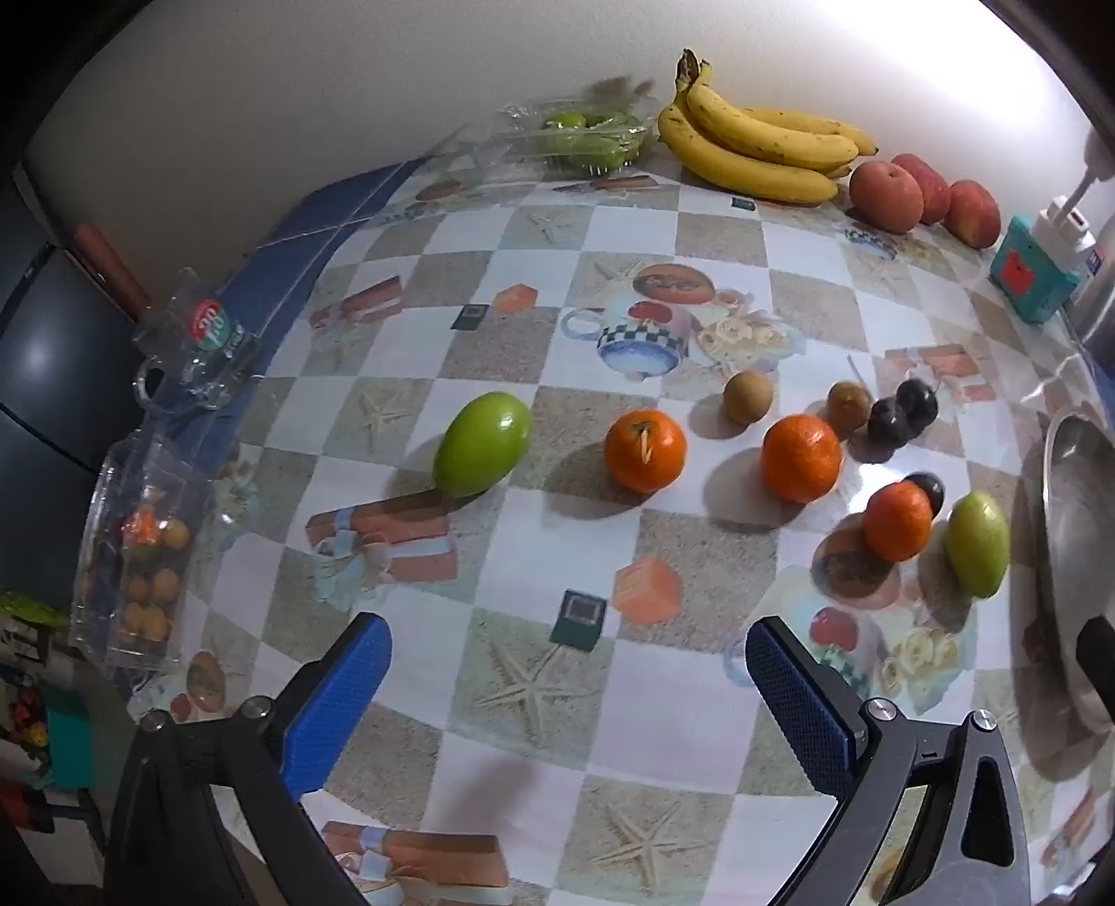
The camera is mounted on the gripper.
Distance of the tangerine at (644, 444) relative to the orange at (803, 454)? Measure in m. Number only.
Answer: 0.068
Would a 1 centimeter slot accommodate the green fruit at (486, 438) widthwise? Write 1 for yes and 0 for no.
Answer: 0
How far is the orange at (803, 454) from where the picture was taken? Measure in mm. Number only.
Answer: 159
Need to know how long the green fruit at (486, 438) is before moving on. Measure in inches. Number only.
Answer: 2.2
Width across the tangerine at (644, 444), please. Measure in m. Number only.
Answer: 0.036
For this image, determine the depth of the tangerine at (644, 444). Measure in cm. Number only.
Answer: 17.2
